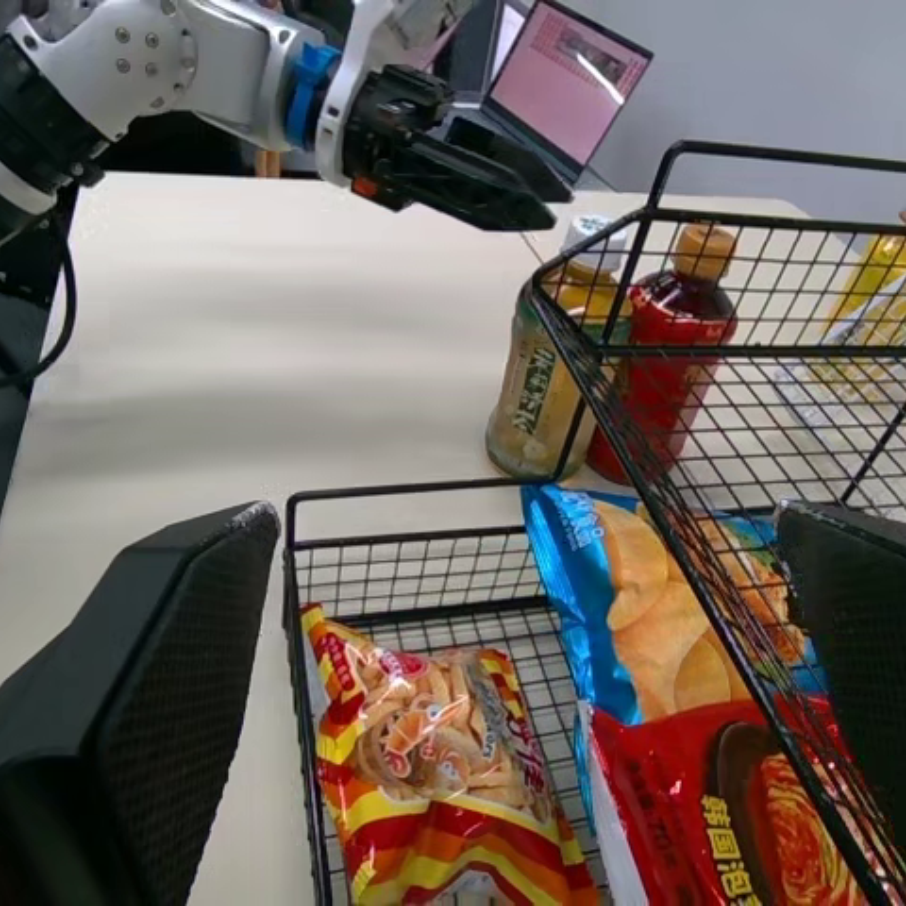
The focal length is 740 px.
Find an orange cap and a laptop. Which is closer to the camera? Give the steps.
Orange cap: at (712, 263), depth ≈ 36.9 cm
Laptop: at (567, 74), depth ≈ 117.0 cm
Comparison: 36.9 < 117.0
Closer: orange cap
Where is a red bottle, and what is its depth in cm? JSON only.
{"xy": [680, 306], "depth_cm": 37.7}
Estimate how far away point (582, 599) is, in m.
0.290
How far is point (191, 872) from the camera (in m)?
0.072
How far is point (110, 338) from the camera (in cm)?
46.8
